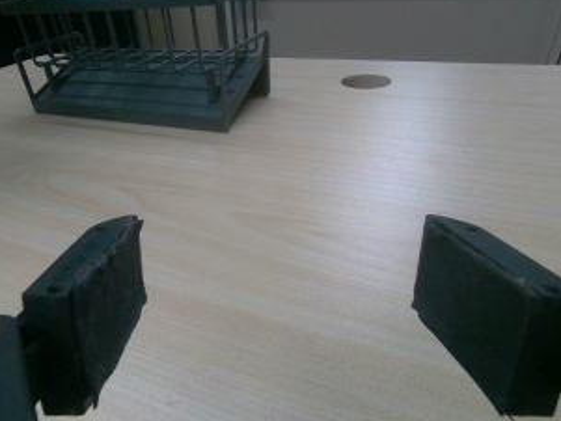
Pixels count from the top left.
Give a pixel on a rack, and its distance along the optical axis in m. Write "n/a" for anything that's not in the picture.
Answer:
(144, 64), 0.38 m
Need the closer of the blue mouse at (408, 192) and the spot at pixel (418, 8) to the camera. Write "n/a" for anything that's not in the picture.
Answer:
n/a
